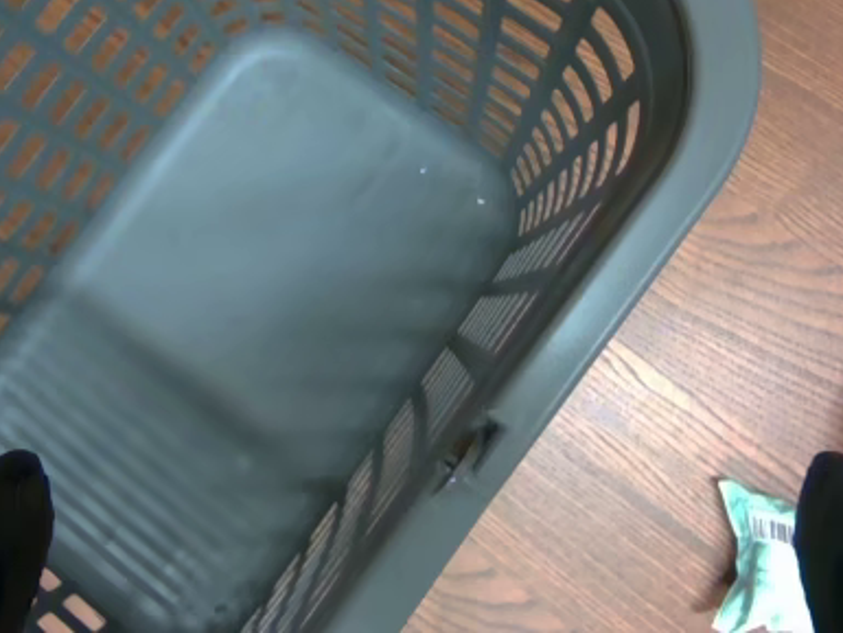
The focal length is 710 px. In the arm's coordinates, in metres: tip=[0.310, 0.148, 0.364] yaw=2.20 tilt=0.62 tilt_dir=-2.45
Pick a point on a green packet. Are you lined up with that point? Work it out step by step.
Green packet: pixel (765, 526)
Where the gripper would land if lowered straight down: (434, 385)
Error right in the image ≈ 0.046 m
Error up in the image ≈ -0.003 m
Image right, in the arm's axes = (cos(yaw), sin(yaw)) = (cos(2.20), sin(2.20)) = (-0.589, 0.808)
Image up, in the arm's axes = (-sin(yaw), cos(yaw)) = (-0.808, -0.589)
Move = error right × image right + error up × image up = 0.046 × (-0.589, 0.808) + (-0.003) × (-0.808, -0.589) = (-0.025, 0.039) m
Goal = tip + move = (0.310, 0.148) + (-0.025, 0.039) = (0.285, 0.187) m
Distance to move = √((-0.025)² + 0.039²) = 0.046 m
Lined up (within 0.02 m)? 0.046 ≥ 0.02, so no
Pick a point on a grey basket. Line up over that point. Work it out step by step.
Grey basket: pixel (268, 301)
Where the gripper would land if lowered straight down: (434, 385)
Error right in the image ≈ -0.106 m
Error up in the image ≈ 0.053 m
Image right, in the arm's axes = (cos(yaw), sin(yaw)) = (cos(2.20), sin(2.20)) = (-0.589, 0.808)
Image up, in the arm's axes = (-sin(yaw), cos(yaw)) = (-0.808, -0.589)
Move = error right × image right + error up × image up = -0.106 × (-0.589, 0.808) + 0.053 × (-0.808, -0.589) = (0.020, -0.117) m
Goal = tip + move = (0.310, 0.148) + (0.020, -0.117) = (0.330, 0.031) m
Distance to move = √(0.020² + (-0.117)²) = 0.119 m
Lined up before the move (within 0.02 m)? 0.119 ≥ 0.02, so no
